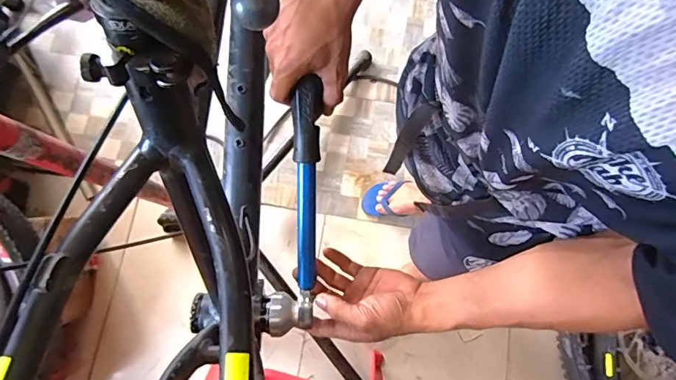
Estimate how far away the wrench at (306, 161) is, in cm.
49.9
